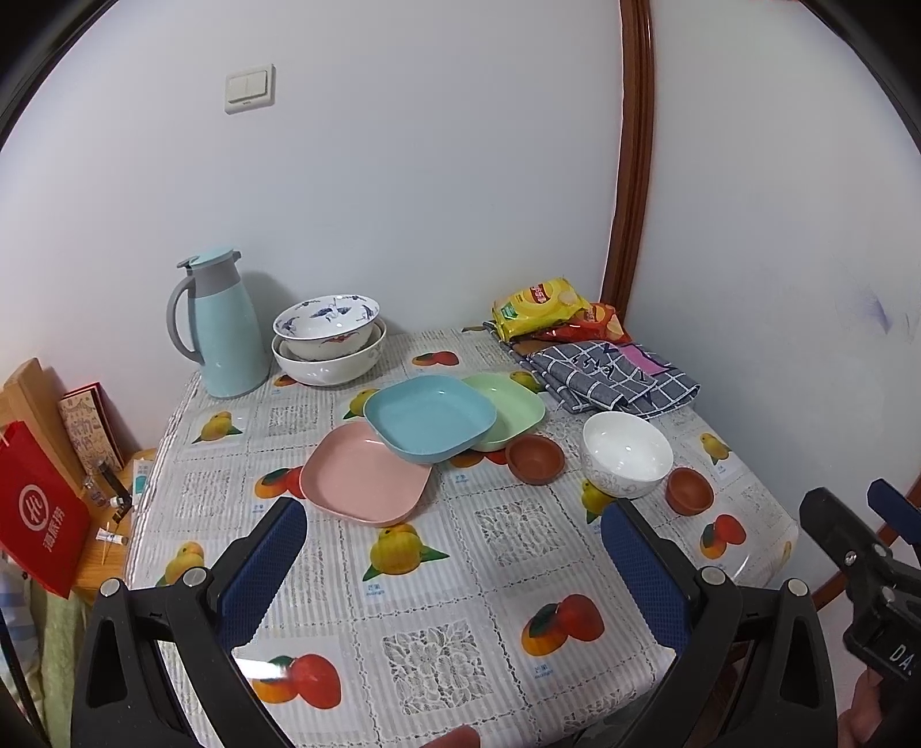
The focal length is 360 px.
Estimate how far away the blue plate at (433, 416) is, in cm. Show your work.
True size ≈ 13.0 cm
Edge pixels: (385, 442), (473, 389)
Size in the image = √((473 - 385)² + (442 - 389)²) = 103 px
Depth = focal length × true size / size in the image = 360 × 13.0 / 103 = 45.4 cm
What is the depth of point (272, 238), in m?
0.525
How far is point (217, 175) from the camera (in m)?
0.417
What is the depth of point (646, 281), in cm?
72.5
